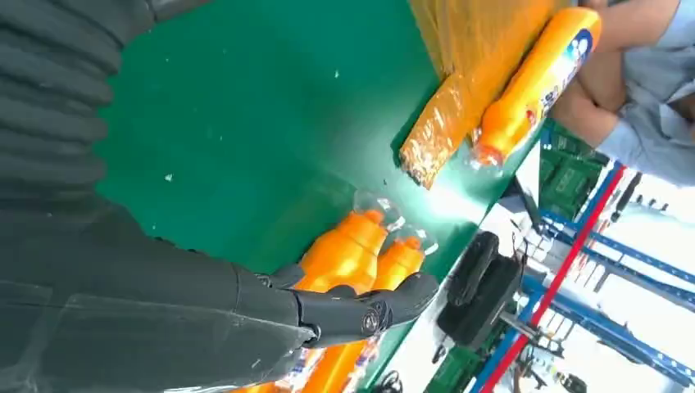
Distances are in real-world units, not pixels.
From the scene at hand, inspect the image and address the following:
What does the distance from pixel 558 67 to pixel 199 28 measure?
509 millimetres

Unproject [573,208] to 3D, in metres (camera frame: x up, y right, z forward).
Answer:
(-0.067, 1.609, 2.512)

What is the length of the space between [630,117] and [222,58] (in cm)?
85.3

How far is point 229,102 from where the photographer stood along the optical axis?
0.254 m

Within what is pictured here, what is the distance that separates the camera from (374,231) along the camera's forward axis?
1.234 feet

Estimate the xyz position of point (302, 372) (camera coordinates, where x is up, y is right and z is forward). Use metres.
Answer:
(-0.180, -0.047, 0.364)

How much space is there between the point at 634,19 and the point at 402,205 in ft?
1.648

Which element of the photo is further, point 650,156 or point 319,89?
point 650,156

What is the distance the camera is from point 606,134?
2.501 feet

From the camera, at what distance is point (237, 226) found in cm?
31.3

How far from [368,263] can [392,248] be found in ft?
0.404

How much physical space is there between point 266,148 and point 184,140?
0.070 meters

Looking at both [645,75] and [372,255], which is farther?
[645,75]

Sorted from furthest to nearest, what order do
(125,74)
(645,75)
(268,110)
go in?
(645,75)
(268,110)
(125,74)

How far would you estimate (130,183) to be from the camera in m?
0.231

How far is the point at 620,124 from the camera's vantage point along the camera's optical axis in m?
0.751

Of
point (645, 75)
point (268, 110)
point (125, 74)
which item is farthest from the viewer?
point (645, 75)

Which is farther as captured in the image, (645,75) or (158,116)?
(645,75)

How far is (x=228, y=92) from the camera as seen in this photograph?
25.0cm

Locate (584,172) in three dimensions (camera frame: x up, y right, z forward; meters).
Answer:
(0.194, 1.721, 2.555)

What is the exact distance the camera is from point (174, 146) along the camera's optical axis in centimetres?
24.0

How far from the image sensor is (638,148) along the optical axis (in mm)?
763

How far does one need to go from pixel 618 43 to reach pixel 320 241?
647 millimetres
